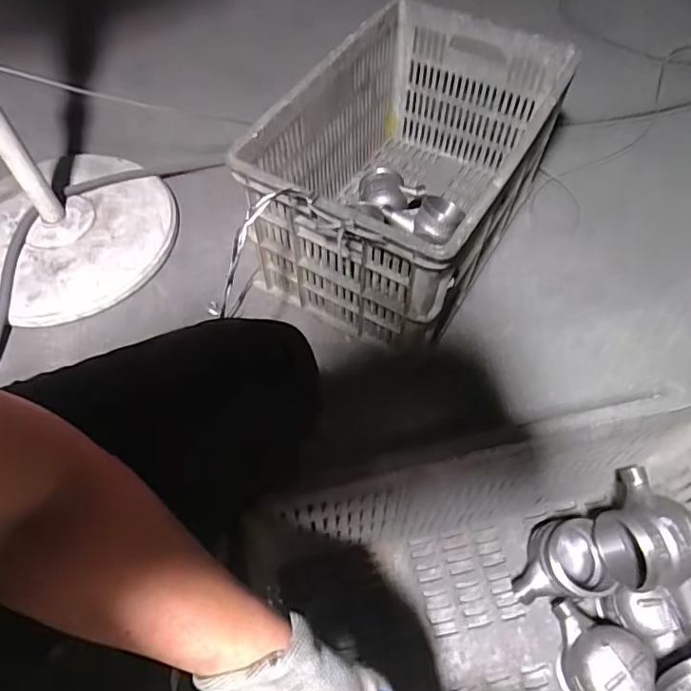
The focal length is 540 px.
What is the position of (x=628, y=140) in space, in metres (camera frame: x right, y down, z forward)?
(0.529, -0.384, 1.019)

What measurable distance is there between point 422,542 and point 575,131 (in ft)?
2.567

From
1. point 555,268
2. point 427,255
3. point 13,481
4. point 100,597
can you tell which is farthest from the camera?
point 555,268

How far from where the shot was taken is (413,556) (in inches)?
26.44

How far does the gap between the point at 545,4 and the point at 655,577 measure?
1.388m

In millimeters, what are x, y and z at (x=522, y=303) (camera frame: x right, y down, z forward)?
(278, -66, 861)

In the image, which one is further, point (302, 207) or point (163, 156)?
point (163, 156)

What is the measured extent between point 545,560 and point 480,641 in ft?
0.388

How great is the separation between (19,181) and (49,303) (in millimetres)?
204

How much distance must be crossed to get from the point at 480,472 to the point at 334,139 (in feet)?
1.917

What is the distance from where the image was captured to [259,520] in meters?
0.477

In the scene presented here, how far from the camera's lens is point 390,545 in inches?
26.37

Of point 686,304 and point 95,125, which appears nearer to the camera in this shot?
point 686,304

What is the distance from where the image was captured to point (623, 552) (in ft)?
1.872

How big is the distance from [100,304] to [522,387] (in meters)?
0.648

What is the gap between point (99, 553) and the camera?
28.1cm

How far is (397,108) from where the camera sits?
0.981m

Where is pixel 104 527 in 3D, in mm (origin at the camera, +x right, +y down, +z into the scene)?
(-125, 94, 282)

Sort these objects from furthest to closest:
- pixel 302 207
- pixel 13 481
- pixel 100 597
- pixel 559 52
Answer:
pixel 559 52
pixel 302 207
pixel 100 597
pixel 13 481

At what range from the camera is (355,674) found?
0.354 meters

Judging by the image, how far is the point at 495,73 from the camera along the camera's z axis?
83.7 centimetres

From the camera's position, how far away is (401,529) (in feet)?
2.090
